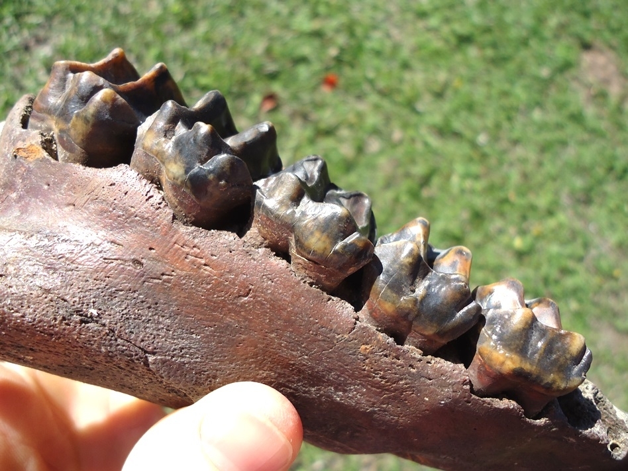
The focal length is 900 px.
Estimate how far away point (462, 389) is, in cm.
16.9
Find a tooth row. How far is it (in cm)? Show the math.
Location: (306, 224)
Endpoints: (52, 77), (580, 379)
Span in the image = sqrt((580 - 52)^2 + (379 - 77)^2) = 608 px
Physical span ≈ 11.3 cm
Depth = focal length * physical span / span in the image = 900 * 11.3 / 608 = 16.7 cm
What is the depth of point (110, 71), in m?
0.17
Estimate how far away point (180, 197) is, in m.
0.16
